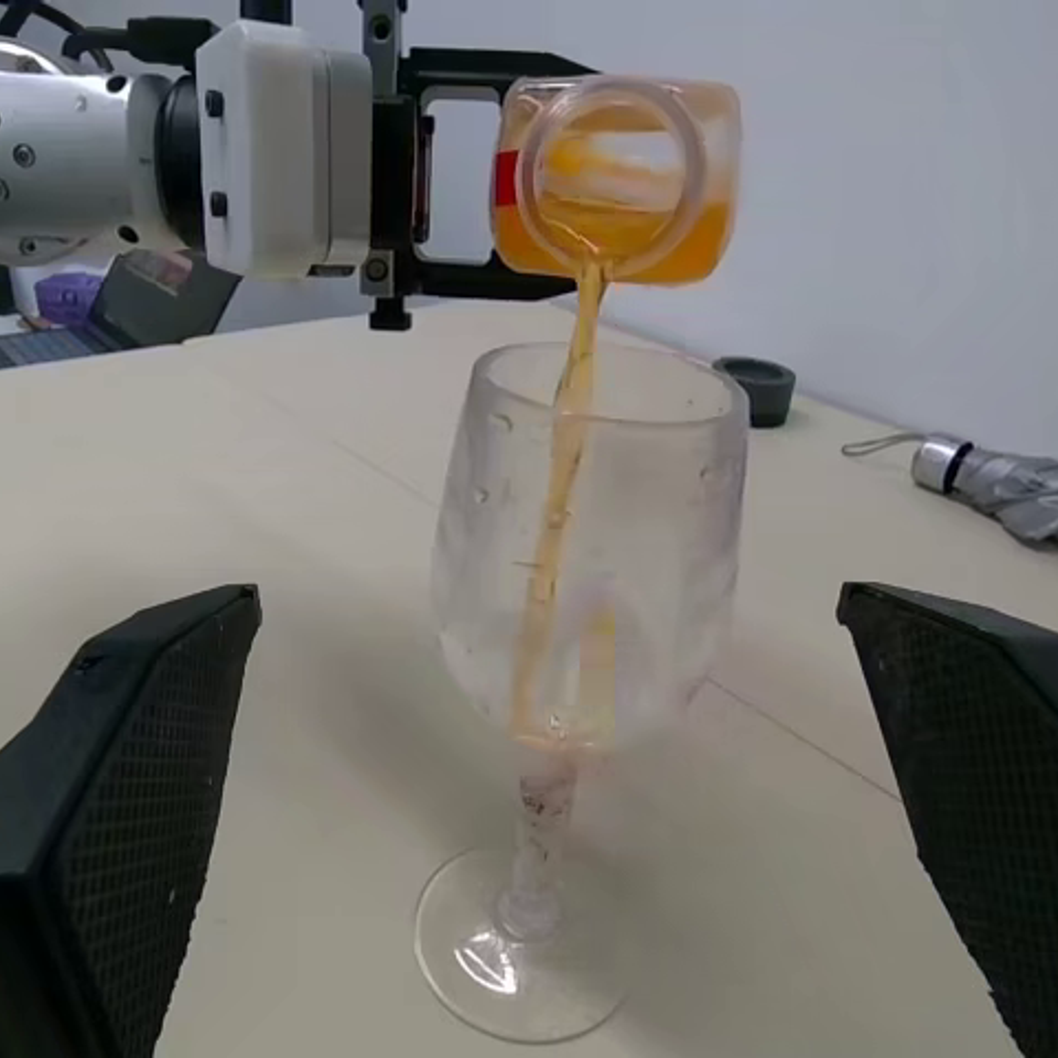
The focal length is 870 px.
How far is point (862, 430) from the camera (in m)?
0.643
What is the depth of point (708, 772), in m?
0.325
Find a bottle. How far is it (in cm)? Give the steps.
Location: (613, 166)
Endpoints: (495, 169), (735, 187)
Size in the image = √((735 - 495)² + (187 - 169)²) = 241 px
Physical size ≈ 4.8 cm
Distance from the camera = focal length × physical size / size in the image = 870 × 4.8 / 241 = 17.3 cm
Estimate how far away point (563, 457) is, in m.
0.173
